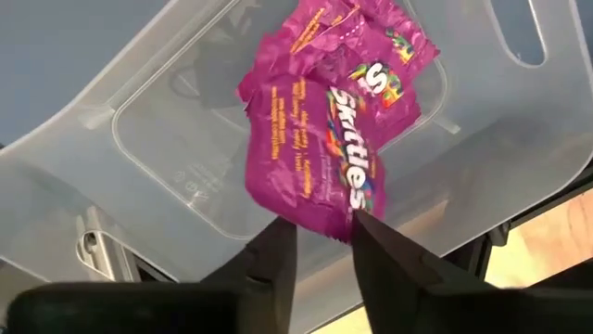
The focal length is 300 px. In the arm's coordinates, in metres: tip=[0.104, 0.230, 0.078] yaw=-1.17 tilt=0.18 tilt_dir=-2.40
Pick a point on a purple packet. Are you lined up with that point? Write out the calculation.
Purple packet: pixel (313, 172)
Going straight down, the gripper lands at: (308, 129)
Offset right in the picture ≈ -0.007 m
Offset up in the picture ≈ 0.022 m, after correcting for the viewing angle (in raw pixels, the point is below the landing spot)
Picture right, in the arm's axes = (cos(yaw), sin(yaw)) = (cos(-1.17), sin(-1.17)) = (0.390, -0.921)
Picture up, in the arm's axes = (-sin(yaw), cos(yaw)) = (0.921, 0.390)
Move = offset right × picture right + offset up × picture up = -0.007 × (0.390, -0.921) + 0.022 × (0.921, 0.390) = (0.018, 0.015) m
New position = tip + move = (0.104, 0.230) + (0.018, 0.015) = (0.122, 0.245) m
Distance to move = √(0.018² + 0.015²) = 0.023 m
Lined up (within 0.02 m)? 0.023 ≥ 0.02, so no
